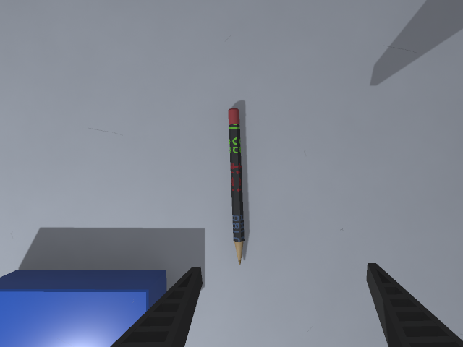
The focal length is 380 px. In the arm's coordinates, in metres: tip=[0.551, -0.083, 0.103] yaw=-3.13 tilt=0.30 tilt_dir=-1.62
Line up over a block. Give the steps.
Block: at (63, 306)
Spot straight below the gripper: (280, 226)
Gap right in the picture ≈ -0.147 m
Gap up in the picture ≈ -0.041 m
Picture right, in the arm's axes = (cos(yaw), sin(yaw)) = (cos(-3.13), sin(-3.13)) = (-1.000, -0.012)
Picture up, in the arm's axes = (-sin(yaw), cos(yaw)) = (0.012, -1.000)
Move = gap right × picture right + gap up × picture up = -0.147 × (-1.000, -0.012) + (-0.041) × (0.012, -1.000) = (0.147, 0.043) m
Goal = tip + move = (0.551, -0.083) + (0.147, 0.043) = (0.698, -0.040) m
Length of the move = √(0.147² + 0.043²) = 0.153 m
Lined up before moving (within 0.02 m)? 0.153 ≥ 0.02, so no
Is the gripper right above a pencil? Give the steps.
Pencil: at (236, 181)
Spot straight below the gripper: (280, 226)
Gap right in the picture ≈ -0.033 m
Gap up in the picture ≈ 0.037 m
Picture right, in the arm's axes = (cos(yaw), sin(yaw)) = (cos(-3.13), sin(-3.13)) = (-1.000, -0.012)
Picture up, in the arm's axes = (-sin(yaw), cos(yaw)) = (0.012, -1.000)
Move = gap right × picture right + gap up × picture up = -0.033 × (-1.000, -0.012) + 0.037 × (0.012, -1.000) = (0.033, -0.037) m
Goal = tip + move = (0.551, -0.083) + (0.033, -0.037) = (0.584, -0.120) m
Length of the move = √(0.033² + (-0.037)²) = 0.050 m
Lined up (within 0.02 m)? 0.050 ≥ 0.02, so no
